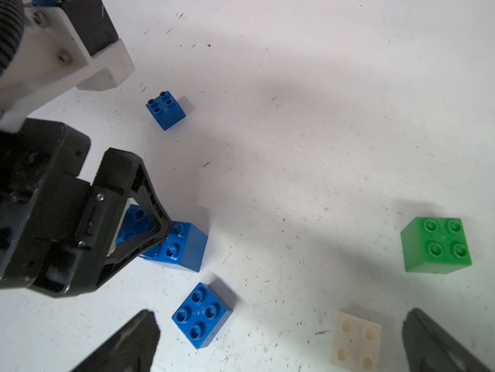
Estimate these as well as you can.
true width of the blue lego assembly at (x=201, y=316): 3 cm
